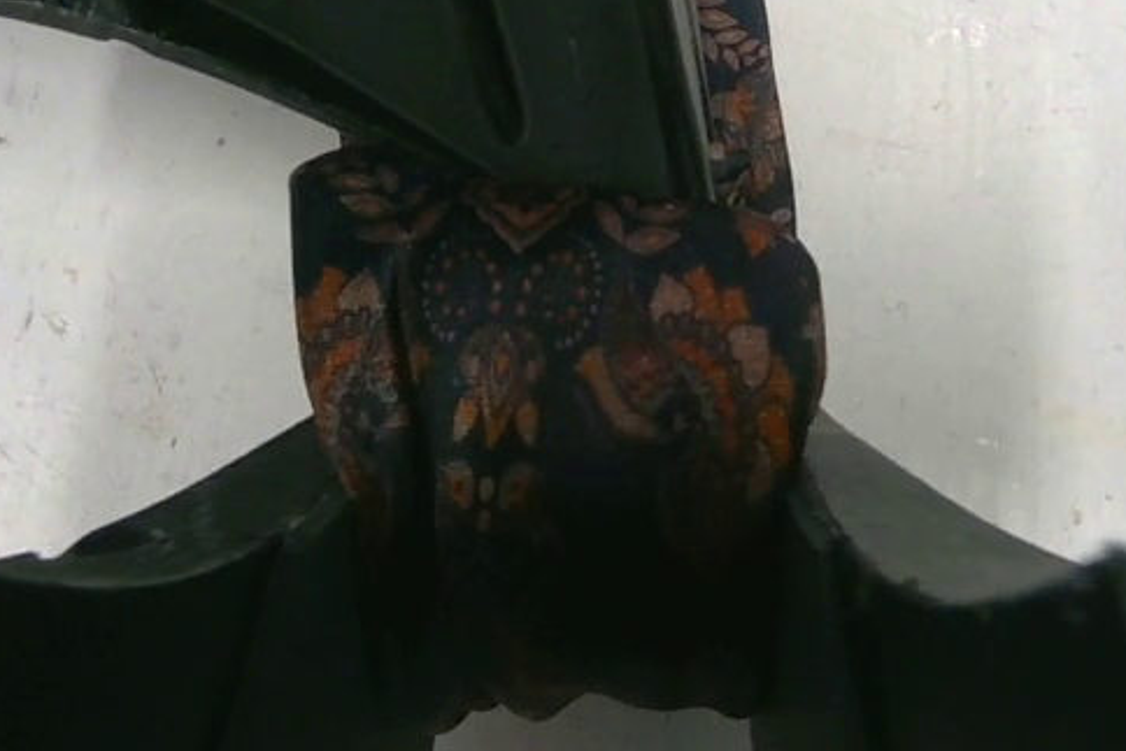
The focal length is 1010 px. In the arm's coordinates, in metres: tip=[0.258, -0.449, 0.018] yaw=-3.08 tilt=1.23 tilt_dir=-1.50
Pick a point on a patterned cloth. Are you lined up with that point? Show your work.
Patterned cloth: pixel (561, 373)
Going straight down, the gripper lands at: (599, 356)
Error right in the image ~ 0.000 m
Error up in the image ~ -0.015 m
Image right, in the arm's axes = (cos(yaw), sin(yaw)) = (cos(-3.08), sin(-3.08)) = (-0.998, -0.062)
Image up, in the arm's axes = (-sin(yaw), cos(yaw)) = (0.062, -0.998)
Move = error right * image right + error up * image up = 0.000 * (-0.998, -0.062) + (-0.015) * (0.062, -0.998) = (-0.001, 0.015) m
Goal = tip + move = (0.258, -0.449) + (-0.001, 0.015) = (0.257, -0.434) m
Length of the move = sqrt((-0.001)**2 + 0.015**2) = 0.015 m
Lined up (within 0.02 m)? 0.015 < 0.02, so yes
